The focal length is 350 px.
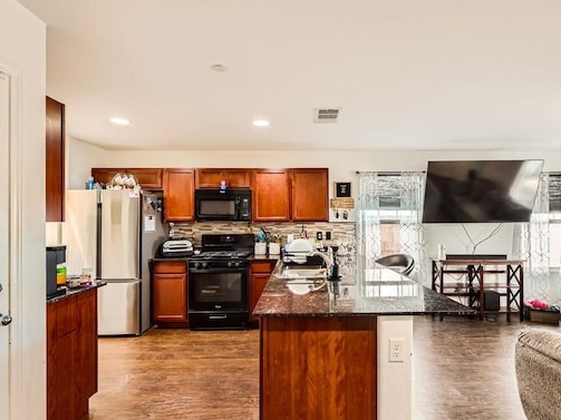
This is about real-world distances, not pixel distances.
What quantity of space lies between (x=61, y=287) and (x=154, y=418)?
42.9 inches

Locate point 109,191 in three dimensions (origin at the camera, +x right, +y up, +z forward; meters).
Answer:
(-1.97, 0.22, 4.15)

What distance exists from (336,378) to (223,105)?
236 cm

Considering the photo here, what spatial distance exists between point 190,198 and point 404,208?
10.1ft

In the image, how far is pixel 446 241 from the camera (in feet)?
16.6

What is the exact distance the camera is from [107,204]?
13.6ft

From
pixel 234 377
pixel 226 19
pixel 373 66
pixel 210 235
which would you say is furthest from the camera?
pixel 210 235

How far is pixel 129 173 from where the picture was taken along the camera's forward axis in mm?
4914

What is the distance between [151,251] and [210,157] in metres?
1.55

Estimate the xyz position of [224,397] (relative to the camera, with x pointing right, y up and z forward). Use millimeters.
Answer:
(-427, -1449, 2668)

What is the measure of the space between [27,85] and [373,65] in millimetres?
1934

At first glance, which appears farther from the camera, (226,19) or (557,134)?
(557,134)

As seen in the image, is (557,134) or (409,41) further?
(557,134)

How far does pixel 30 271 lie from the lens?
68.6 inches

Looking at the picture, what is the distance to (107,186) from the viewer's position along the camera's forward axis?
466 centimetres

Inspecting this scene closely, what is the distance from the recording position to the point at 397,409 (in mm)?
1681

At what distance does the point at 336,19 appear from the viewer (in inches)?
70.0

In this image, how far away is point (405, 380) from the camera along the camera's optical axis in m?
1.69

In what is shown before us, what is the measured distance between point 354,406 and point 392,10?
1969mm

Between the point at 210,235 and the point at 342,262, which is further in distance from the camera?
the point at 210,235

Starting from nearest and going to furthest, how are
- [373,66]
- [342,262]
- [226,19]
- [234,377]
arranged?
1. [226,19]
2. [373,66]
3. [234,377]
4. [342,262]

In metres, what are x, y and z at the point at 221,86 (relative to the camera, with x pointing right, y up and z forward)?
(-0.44, 0.93, 2.67)

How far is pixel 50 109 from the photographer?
2.12 metres
